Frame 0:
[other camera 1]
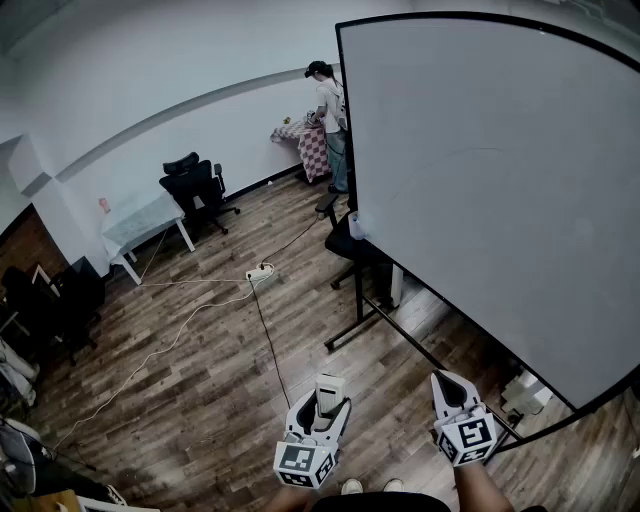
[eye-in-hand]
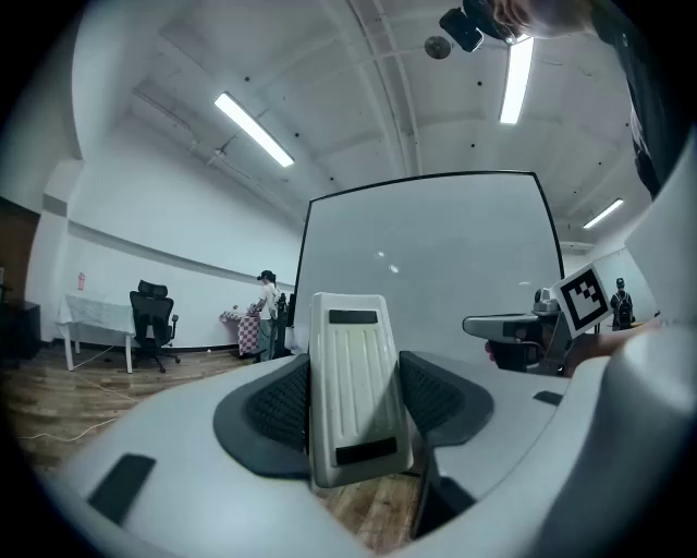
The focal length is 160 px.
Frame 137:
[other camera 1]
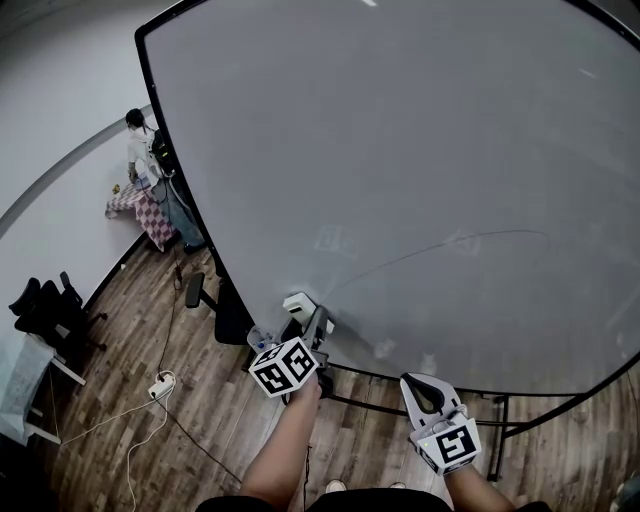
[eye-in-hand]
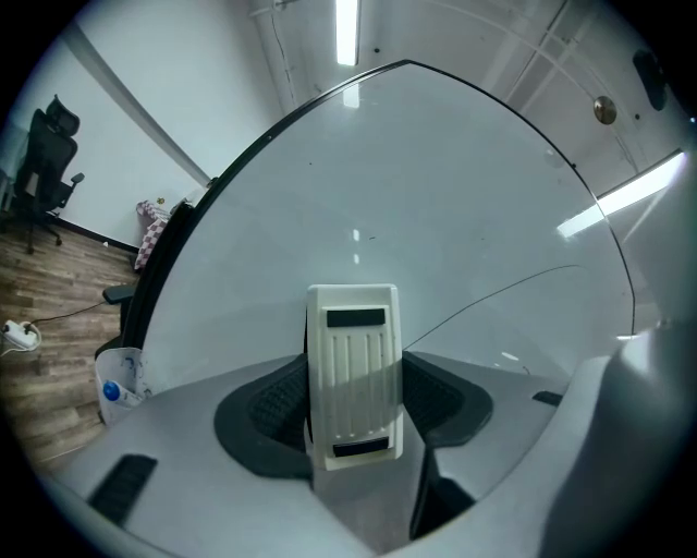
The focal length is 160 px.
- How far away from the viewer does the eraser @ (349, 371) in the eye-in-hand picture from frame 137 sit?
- Approximately 0.08 m.
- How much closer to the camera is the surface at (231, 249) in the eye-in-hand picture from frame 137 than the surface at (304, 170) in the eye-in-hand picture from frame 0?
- 2.66 m.
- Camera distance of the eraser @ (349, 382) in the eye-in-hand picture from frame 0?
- Approximately 0.08 m.
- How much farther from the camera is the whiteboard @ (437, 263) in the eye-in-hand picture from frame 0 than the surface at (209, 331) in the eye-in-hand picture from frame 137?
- 0.48 m.
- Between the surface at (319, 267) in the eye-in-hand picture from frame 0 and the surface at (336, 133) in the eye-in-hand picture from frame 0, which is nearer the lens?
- The surface at (319, 267) in the eye-in-hand picture from frame 0.
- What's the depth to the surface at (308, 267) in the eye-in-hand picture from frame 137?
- Approximately 0.13 m.
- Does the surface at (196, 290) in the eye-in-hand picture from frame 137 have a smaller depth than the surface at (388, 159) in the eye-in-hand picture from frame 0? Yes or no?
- Yes.
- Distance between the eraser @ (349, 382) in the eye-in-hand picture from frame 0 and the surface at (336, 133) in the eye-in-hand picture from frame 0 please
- Approximately 2.99 m.
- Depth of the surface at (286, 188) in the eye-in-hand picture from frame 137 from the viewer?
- Approximately 0.14 m.
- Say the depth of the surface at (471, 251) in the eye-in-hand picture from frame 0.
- Approximately 0.54 m.
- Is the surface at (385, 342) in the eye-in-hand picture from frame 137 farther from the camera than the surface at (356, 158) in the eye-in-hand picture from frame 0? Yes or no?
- No.
